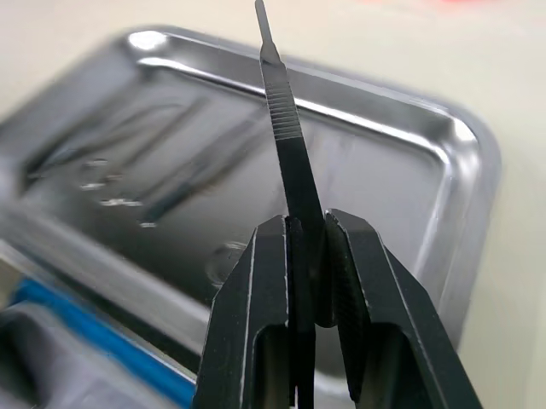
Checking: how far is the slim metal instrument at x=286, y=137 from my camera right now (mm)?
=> 103
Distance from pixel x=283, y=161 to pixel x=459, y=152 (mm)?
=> 170
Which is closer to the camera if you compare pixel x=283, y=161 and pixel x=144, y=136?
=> pixel x=283, y=161
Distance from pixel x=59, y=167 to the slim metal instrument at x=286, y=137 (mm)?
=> 204
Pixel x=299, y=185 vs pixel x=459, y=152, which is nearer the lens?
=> pixel x=299, y=185
